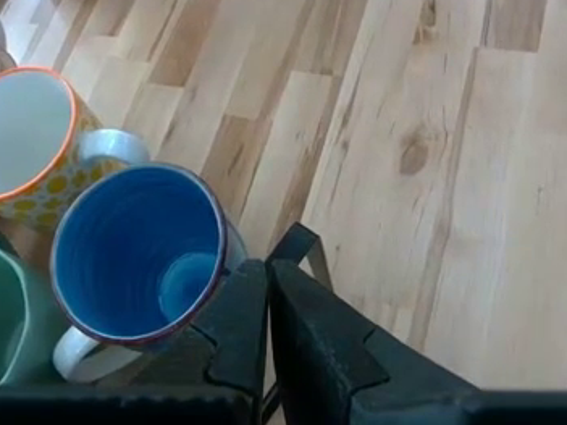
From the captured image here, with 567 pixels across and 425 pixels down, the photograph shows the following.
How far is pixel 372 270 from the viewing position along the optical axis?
1.185 feet

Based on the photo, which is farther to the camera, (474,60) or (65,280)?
(474,60)

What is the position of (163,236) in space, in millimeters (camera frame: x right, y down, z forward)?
(-70, 14, 299)

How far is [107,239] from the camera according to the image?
0.27 meters

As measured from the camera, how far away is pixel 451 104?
0.40 meters

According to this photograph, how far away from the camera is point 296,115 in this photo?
415 millimetres

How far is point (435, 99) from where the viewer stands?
39.9 cm

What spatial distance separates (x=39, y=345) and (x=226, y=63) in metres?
0.29

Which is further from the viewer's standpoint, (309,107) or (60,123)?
(309,107)

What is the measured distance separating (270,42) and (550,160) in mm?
232

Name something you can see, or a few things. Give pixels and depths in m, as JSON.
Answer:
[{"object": "blue mug", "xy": [136, 254], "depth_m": 0.293}]

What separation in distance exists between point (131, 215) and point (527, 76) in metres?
0.30

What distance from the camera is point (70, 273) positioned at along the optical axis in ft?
0.80

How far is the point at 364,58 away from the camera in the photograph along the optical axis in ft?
1.39

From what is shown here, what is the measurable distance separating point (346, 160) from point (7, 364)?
27.1 cm

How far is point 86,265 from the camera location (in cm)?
25.5

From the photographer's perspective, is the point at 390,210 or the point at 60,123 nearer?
the point at 60,123

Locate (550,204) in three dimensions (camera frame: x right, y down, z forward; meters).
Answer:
(0.171, -0.006, 0.358)
